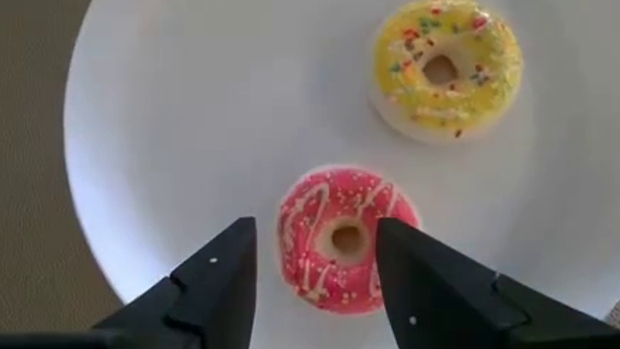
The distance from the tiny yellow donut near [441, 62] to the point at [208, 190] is 3.6 in.
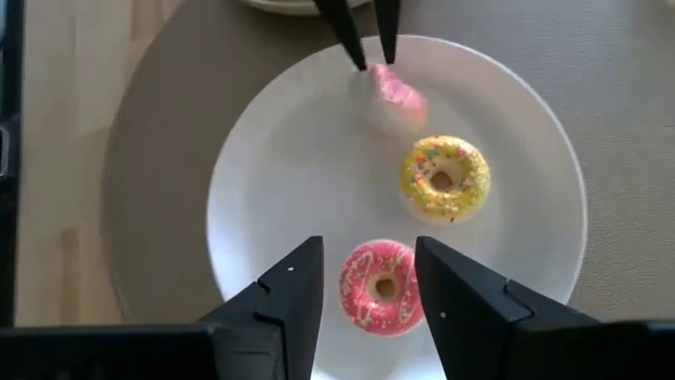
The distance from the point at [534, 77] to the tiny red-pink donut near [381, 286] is 6.1 in.
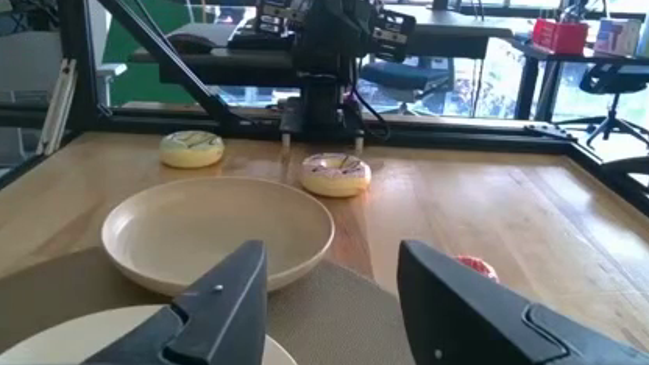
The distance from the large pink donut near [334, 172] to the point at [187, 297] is 19.9 in.
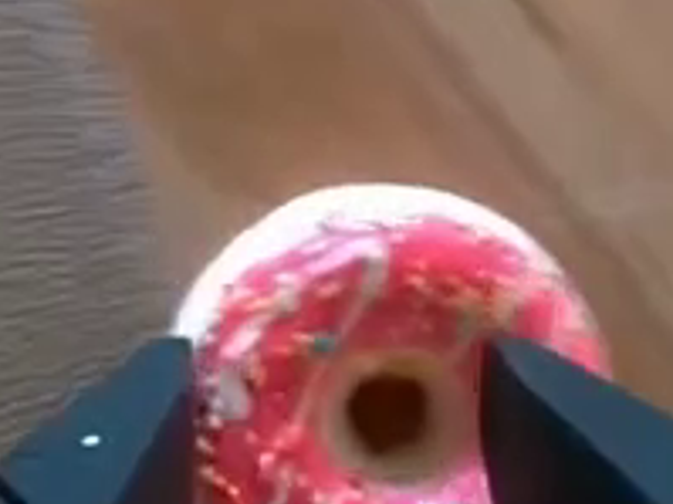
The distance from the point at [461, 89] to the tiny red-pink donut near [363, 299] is 1.4 in.
